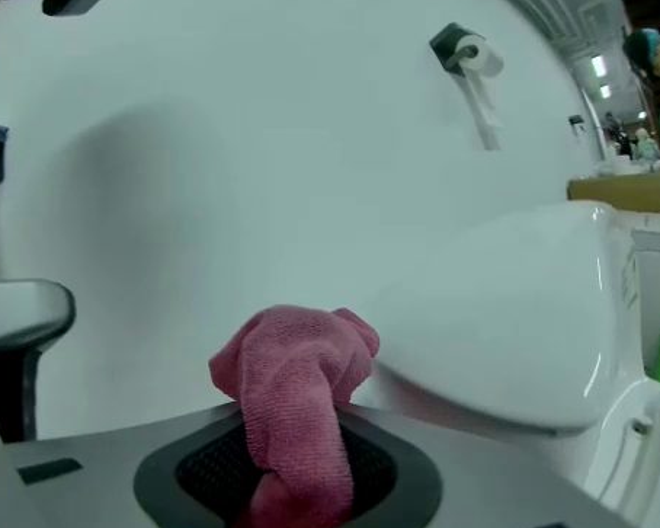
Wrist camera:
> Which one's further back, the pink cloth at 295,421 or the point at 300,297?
The point at 300,297.
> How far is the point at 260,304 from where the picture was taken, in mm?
Approximately 283 mm.
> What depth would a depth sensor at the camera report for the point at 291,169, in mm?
Approximately 304 mm.
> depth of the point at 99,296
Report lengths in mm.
Approximately 193 mm.
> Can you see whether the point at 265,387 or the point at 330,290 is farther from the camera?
The point at 330,290.
